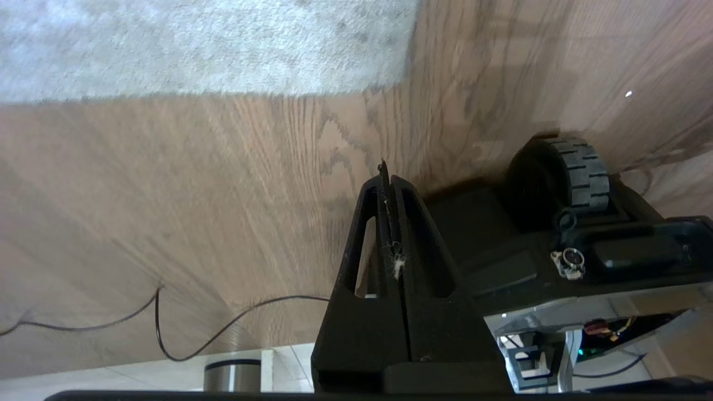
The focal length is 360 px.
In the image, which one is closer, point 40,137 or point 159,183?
point 40,137

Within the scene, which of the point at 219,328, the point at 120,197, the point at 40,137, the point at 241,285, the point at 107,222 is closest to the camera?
the point at 40,137

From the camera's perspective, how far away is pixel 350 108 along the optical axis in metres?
0.442

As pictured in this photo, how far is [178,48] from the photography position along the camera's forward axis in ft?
1.109

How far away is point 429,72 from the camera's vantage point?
0.412 m

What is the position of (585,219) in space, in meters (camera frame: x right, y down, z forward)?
(0.280, 0.015, 0.438)

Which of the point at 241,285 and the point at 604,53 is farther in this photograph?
the point at 241,285

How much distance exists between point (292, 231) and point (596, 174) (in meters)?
0.471

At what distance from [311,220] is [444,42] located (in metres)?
0.361

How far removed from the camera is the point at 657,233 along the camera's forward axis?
1.323ft

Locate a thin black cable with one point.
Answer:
(157, 327)

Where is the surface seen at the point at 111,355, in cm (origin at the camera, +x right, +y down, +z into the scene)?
(-73.7, 44.5, 107.1)

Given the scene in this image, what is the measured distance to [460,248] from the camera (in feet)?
1.527

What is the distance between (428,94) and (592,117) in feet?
0.838

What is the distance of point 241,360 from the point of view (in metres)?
1.159

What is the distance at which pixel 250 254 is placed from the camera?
0.698 m

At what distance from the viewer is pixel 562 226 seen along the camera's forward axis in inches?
15.63

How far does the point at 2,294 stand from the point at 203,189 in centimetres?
55.1
